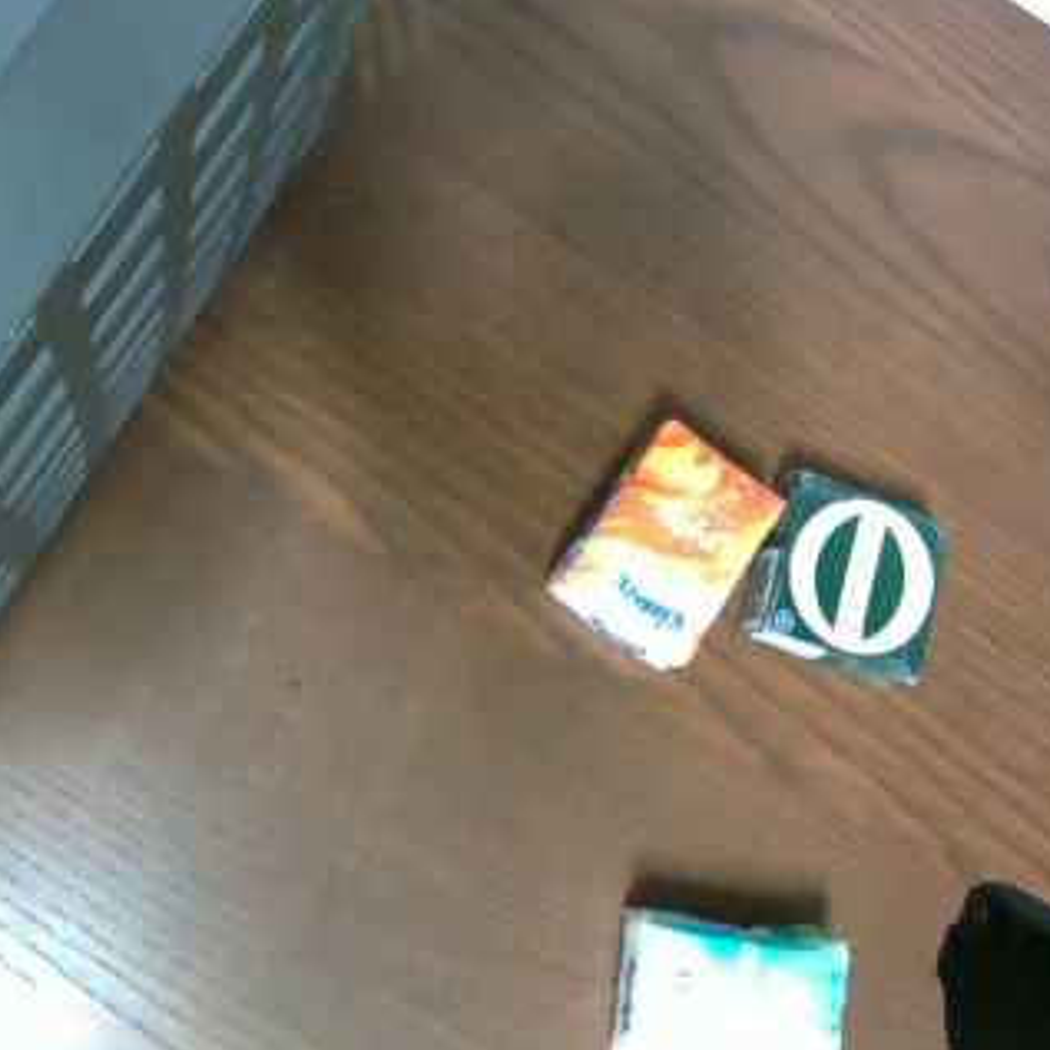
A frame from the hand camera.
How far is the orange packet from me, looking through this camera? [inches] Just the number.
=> 14.5
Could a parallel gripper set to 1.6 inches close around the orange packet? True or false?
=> false
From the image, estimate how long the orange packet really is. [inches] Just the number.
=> 2.9
